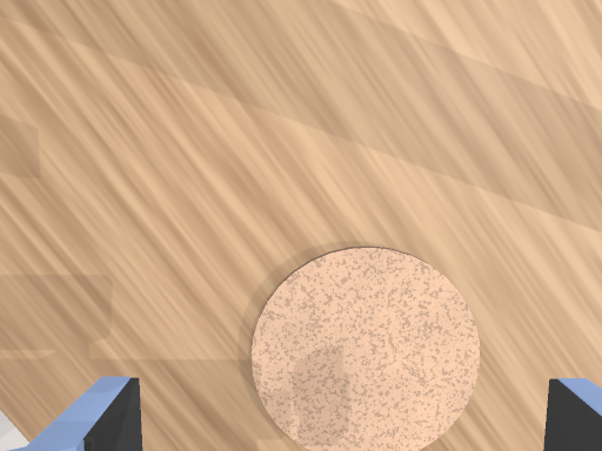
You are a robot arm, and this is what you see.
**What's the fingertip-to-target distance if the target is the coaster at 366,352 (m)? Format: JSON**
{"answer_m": 0.104}

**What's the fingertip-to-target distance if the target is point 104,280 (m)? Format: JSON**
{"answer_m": 0.143}

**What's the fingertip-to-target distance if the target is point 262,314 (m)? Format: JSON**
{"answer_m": 0.103}

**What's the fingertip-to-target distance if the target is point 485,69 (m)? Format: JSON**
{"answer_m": 0.154}

